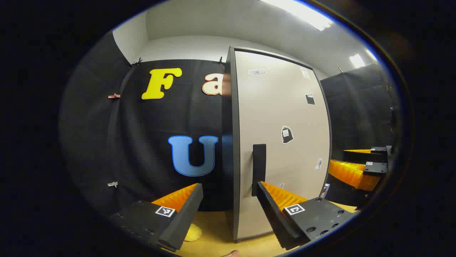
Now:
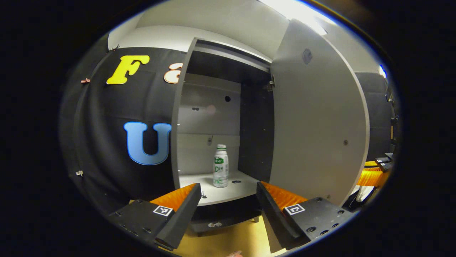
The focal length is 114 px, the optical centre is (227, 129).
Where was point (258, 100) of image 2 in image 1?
hidden
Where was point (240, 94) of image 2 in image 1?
hidden
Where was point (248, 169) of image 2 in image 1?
hidden
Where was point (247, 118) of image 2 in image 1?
hidden
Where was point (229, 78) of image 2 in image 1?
hidden
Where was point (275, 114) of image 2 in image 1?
hidden
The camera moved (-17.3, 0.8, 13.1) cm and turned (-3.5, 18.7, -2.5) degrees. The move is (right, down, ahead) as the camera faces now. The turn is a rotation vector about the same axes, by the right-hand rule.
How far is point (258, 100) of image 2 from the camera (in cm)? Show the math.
Match in image 1: hidden, so can't triangulate
Estimated depth ≈ 53.1 cm
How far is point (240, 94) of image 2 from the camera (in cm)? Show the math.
Match in image 1: hidden, so can't triangulate
Estimated depth ≈ 68.1 cm
